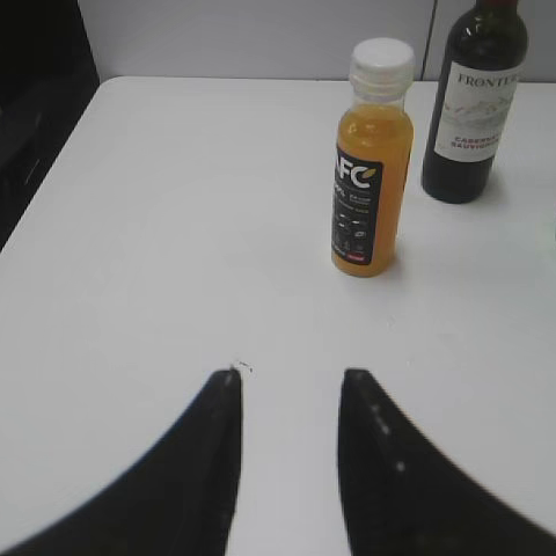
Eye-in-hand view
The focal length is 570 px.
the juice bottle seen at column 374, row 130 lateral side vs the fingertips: right
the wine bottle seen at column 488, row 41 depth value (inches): 17
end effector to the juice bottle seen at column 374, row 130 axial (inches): 11
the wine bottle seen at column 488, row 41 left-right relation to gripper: right
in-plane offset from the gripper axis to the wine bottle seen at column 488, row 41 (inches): 6 to the right / 3 up
